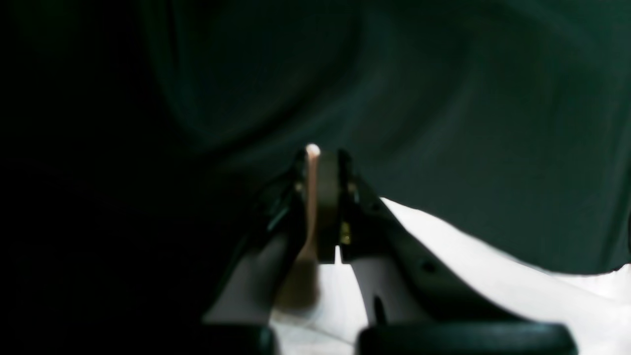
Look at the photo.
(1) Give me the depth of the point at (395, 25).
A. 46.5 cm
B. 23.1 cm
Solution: B.
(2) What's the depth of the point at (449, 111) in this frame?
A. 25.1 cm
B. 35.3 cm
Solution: A.
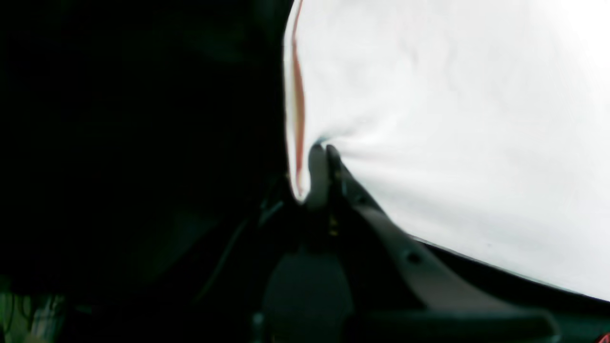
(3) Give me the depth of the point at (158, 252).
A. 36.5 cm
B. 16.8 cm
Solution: B.
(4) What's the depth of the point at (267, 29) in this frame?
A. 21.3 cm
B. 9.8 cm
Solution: A.
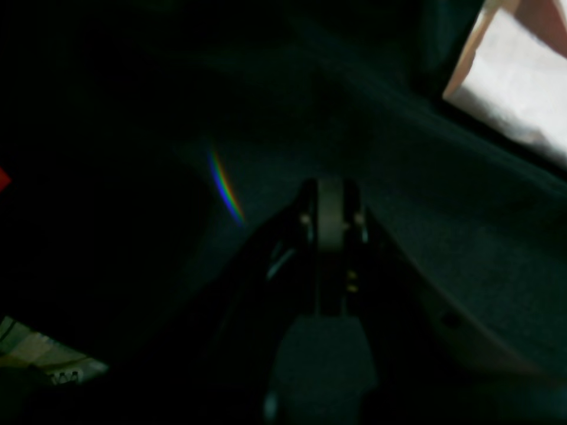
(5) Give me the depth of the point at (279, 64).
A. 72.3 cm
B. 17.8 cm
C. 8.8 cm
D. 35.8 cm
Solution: B.
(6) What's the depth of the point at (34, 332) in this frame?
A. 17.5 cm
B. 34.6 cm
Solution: A.
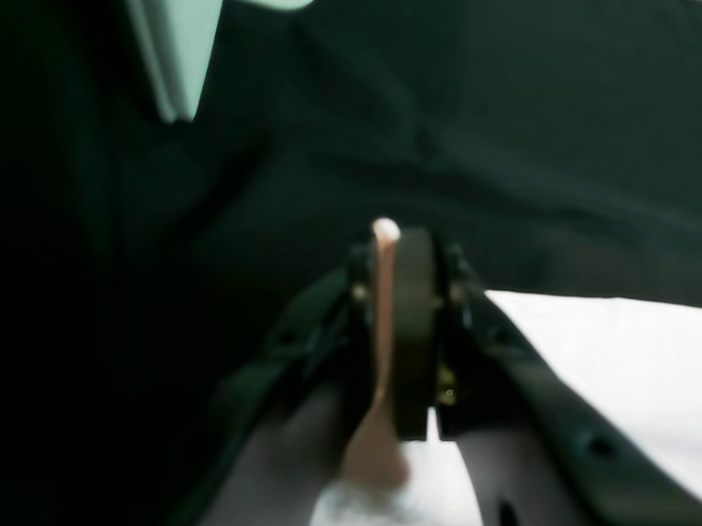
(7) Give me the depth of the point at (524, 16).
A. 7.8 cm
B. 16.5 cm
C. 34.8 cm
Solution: C.
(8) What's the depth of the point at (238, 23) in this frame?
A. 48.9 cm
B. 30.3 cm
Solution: B.
